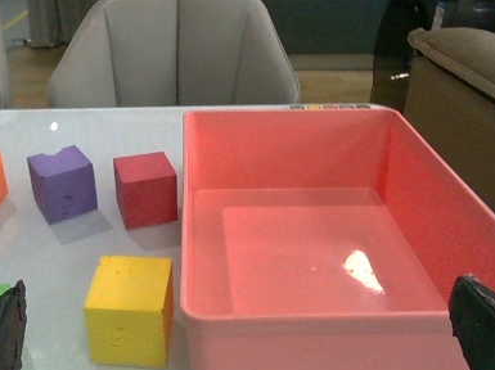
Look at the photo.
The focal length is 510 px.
### how far ahead along the gripper direction is the yellow cube
20 centimeters.

### What translation, sideways and vertical only, points the jaws at the yellow cube?
Left 4 centimeters / down 20 centimeters.

